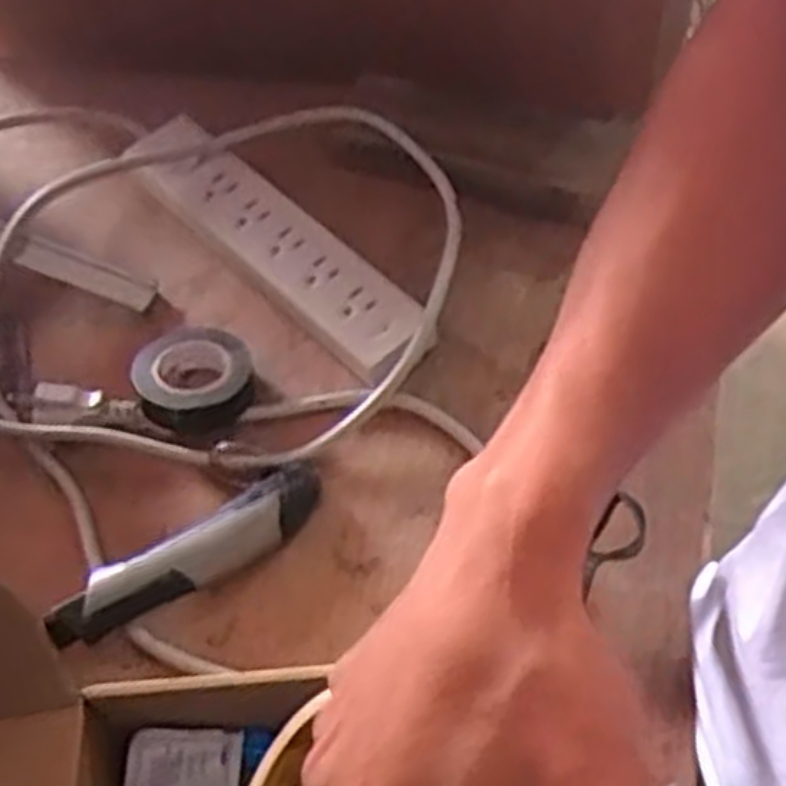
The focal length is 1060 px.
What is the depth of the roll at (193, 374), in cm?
57.7
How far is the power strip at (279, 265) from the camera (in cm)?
62.1
